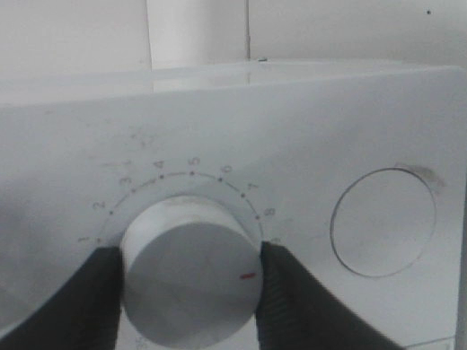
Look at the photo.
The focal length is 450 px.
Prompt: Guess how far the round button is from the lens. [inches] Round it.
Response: 5 inches

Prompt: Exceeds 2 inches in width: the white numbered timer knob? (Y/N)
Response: N

